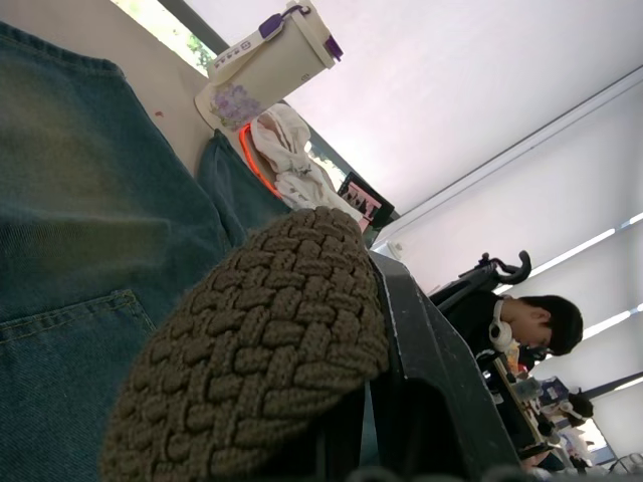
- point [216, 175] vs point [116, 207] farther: point [216, 175]
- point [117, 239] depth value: 10 inches
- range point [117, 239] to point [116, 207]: 1 inch
